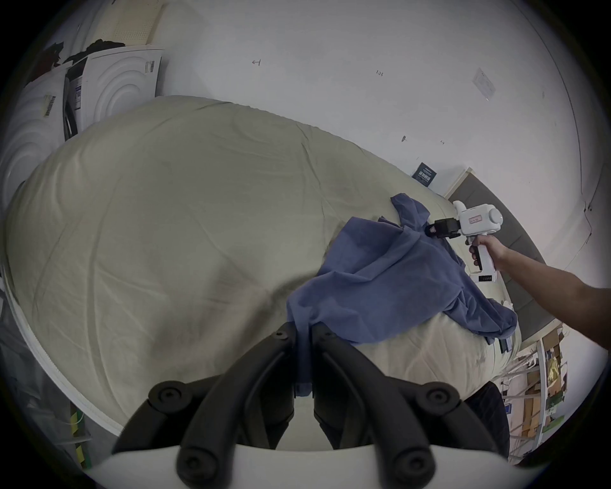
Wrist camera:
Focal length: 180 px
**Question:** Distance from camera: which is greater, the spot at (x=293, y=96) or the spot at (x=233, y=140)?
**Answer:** spot at (x=293, y=96)

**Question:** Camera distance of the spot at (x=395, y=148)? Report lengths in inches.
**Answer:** 38.0

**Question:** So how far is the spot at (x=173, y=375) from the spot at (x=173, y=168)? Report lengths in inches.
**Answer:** 12.0

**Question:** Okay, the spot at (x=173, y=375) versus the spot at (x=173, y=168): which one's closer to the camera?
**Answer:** spot at (x=173, y=375)

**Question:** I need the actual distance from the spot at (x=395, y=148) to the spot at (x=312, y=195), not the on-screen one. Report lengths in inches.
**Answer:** 39.6

